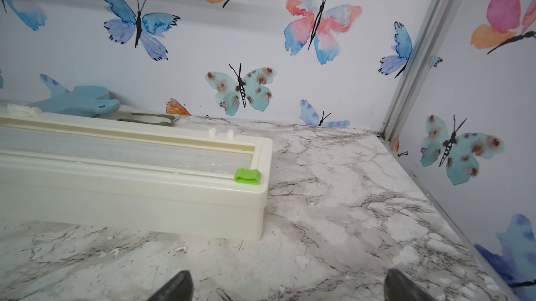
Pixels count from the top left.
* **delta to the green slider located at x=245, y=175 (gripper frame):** Left by 34 millimeters, up by 6 millimeters, forward by 91 millimeters
